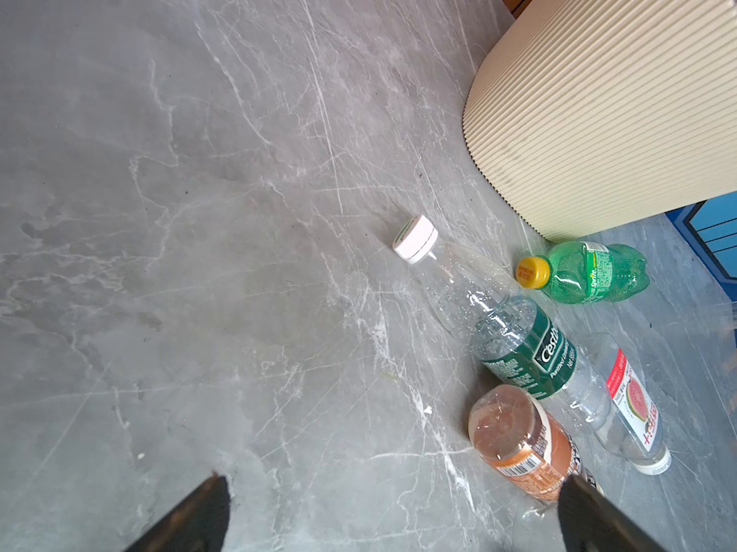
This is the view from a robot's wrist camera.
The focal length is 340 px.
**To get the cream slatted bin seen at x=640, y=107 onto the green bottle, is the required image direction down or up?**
down

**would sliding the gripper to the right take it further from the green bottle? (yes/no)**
No.

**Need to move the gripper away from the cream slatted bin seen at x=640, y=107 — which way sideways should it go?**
left

